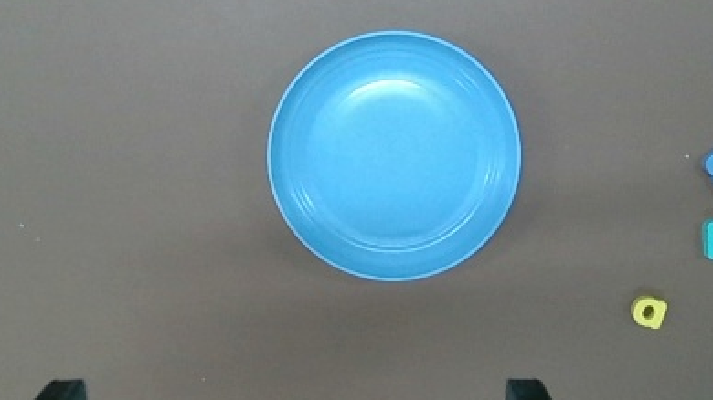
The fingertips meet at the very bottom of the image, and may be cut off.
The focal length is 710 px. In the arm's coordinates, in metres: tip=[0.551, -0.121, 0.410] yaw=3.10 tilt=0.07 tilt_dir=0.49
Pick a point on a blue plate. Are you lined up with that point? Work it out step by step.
Blue plate: at (395, 156)
Spot straight below the gripper: (362, 143)
Gap right in the image ≈ 0.026 m
Gap up in the image ≈ -0.011 m
Image right, in the arm's axes = (cos(yaw), sin(yaw)) = (cos(3.10), sin(3.10)) = (-0.999, 0.042)
Image up, in the arm's axes = (-sin(yaw), cos(yaw)) = (-0.042, -0.999)
Move = gap right × image right + gap up × image up = 0.026 × (-0.999, 0.042) + (-0.011) × (-0.042, -0.999) = (-0.026, 0.012) m
Target = tip + move = (0.551, -0.121) + (-0.026, 0.012) = (0.525, -0.109) m
Distance to move = √((-0.026)² + 0.012²) = 0.029 m
Lined up (within 0.02 m)? 0.029 ≥ 0.02, so no
